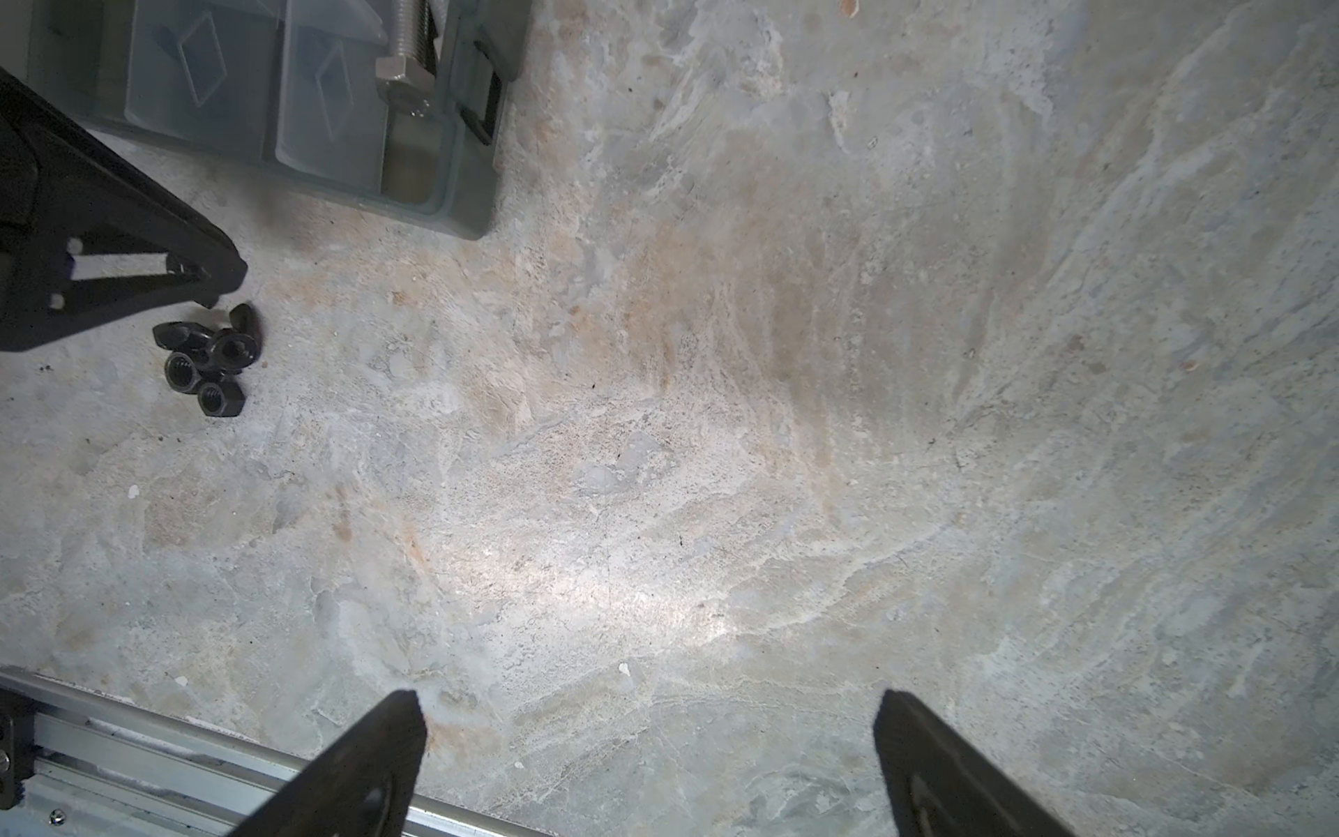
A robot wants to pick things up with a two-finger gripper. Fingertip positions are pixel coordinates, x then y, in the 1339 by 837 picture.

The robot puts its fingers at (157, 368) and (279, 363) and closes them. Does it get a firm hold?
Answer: Yes

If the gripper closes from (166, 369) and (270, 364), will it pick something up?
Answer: Yes

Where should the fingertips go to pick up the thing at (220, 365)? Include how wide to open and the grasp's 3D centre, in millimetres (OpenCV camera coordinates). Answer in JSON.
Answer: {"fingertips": [[155, 361], [280, 365]], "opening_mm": 79, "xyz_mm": [-236, -46, 256]}

